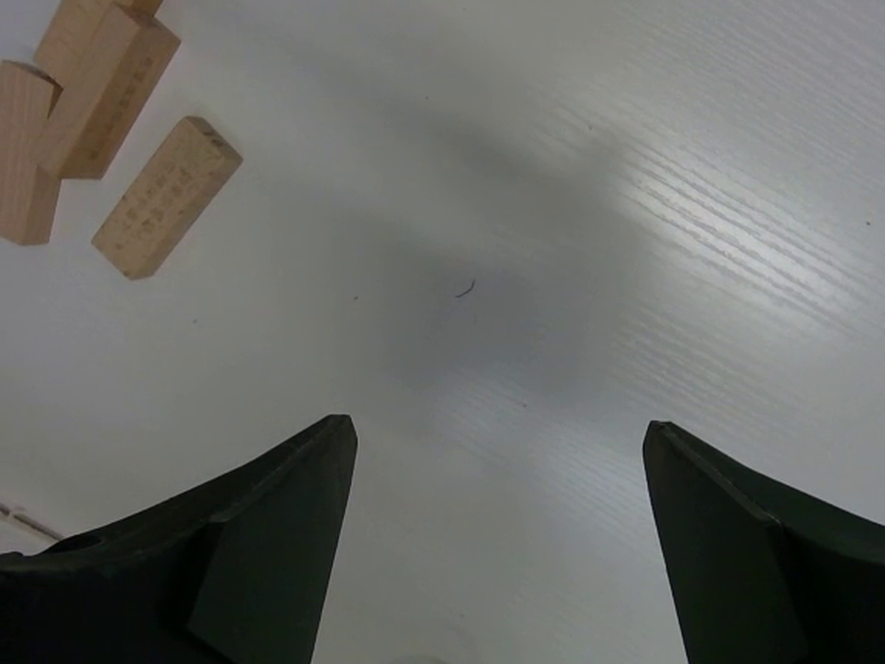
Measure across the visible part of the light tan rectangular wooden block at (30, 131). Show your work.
Actual size ≈ 7.5 cm
Edge pixels: (30, 68), (30, 244)
Apparent size = 244 - 68 = 176 px
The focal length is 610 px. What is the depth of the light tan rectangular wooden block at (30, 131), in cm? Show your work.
Depth = focal length · actual size / apparent size = 610 · 7.5 / 176 = 26.0 cm
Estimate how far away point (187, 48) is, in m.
0.250
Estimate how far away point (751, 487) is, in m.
0.098
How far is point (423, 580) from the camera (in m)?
0.305
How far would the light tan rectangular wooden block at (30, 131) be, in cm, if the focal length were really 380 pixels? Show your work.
Depth = focal length · actual size / apparent size = 380 · 7.5 / 176 = 16.2 cm
